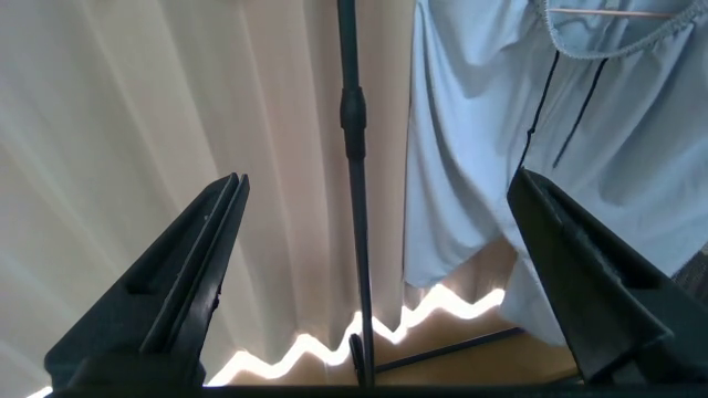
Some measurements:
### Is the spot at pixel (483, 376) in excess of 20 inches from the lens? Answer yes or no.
yes

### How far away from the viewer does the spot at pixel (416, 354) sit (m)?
1.097 meters

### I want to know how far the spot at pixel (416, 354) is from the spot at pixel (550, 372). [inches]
14.9 inches

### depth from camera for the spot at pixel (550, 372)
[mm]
1012 millimeters

